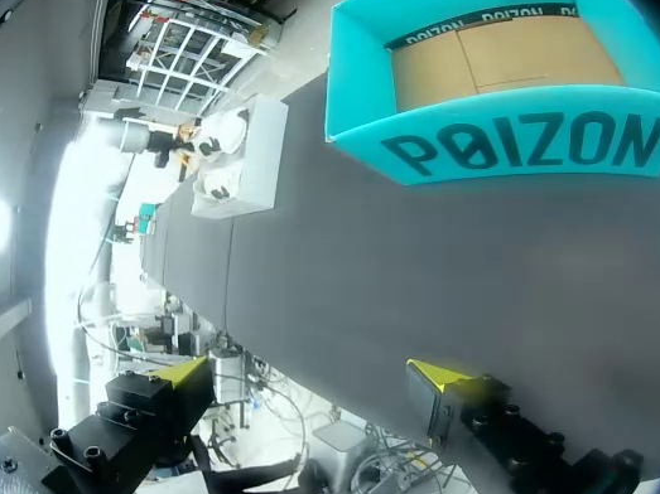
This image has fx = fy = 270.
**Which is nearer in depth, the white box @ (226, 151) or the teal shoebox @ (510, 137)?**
teal shoebox

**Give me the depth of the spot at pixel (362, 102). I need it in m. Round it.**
0.32

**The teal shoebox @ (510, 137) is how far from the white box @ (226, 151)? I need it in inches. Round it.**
26

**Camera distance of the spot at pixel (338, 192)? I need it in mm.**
470

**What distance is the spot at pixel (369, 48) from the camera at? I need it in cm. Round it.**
35

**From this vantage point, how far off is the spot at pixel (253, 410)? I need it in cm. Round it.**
199

